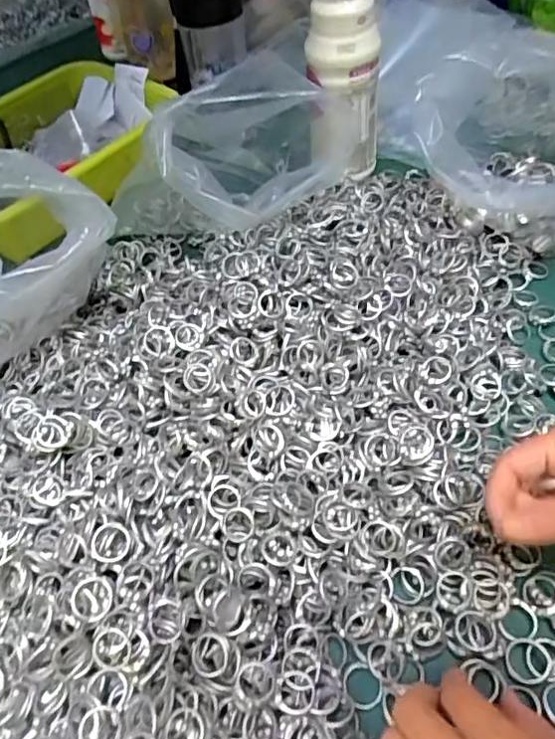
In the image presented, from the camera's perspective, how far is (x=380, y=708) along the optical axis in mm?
308

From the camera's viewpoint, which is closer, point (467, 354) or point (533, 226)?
point (467, 354)

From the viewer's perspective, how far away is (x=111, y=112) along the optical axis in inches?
24.53

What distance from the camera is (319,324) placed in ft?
1.41

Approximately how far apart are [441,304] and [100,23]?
649 mm

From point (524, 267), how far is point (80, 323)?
0.38 m

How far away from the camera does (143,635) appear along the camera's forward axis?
1.003ft

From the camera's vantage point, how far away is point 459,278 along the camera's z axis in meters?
0.46

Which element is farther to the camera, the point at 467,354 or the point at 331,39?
the point at 331,39

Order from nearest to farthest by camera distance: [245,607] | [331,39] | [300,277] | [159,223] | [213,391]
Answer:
[245,607] → [213,391] → [300,277] → [331,39] → [159,223]

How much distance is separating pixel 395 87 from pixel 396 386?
1.725ft

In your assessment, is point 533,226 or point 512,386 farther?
point 533,226

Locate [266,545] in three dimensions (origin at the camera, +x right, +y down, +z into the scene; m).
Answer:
(-0.007, 0.104, 0.343)

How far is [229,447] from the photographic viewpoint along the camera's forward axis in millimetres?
386

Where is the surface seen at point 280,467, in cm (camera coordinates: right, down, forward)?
(0.2, 6.2, 36.5)

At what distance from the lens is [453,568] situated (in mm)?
340

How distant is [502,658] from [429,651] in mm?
38

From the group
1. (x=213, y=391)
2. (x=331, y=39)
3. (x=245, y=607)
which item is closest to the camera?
(x=245, y=607)

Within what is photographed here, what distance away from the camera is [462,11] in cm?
66.0

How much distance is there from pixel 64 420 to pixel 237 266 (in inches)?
7.13

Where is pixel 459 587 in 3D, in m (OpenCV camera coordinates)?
(0.104, 0.125, 0.337)

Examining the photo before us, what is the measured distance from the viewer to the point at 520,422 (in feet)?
1.33

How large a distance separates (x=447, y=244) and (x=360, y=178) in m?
0.14
